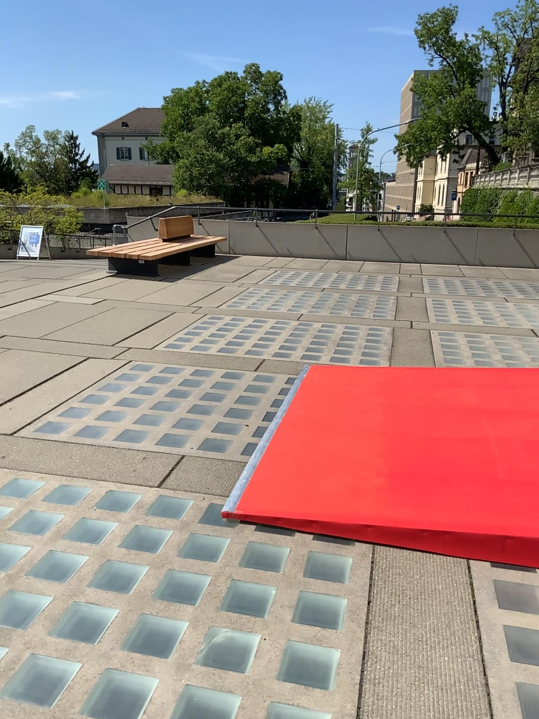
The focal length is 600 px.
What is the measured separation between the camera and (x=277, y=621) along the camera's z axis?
85.3 inches

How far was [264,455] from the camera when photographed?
11.2ft

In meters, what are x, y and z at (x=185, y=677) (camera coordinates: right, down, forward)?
(-0.27, 1.05, 1.92)

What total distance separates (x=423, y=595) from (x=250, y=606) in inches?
26.5

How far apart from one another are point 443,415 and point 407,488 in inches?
41.0

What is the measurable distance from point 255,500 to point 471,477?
1098 millimetres

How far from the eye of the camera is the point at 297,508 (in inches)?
111

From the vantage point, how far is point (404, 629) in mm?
2125

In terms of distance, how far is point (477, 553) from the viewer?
2.51 m

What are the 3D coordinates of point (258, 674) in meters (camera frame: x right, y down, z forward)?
(-0.03, 1.04, 1.93)

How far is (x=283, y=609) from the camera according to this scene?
223 cm

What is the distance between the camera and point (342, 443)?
139 inches

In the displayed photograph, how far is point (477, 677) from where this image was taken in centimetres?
192

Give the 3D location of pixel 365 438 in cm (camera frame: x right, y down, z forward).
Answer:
(58, 52, 358)

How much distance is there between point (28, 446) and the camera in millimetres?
3559
